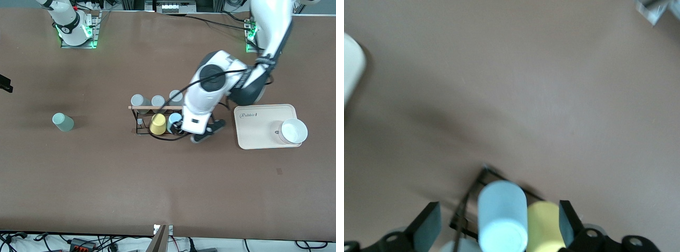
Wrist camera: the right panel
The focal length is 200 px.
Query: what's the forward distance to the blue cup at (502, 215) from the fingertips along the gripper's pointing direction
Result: 3.0in.
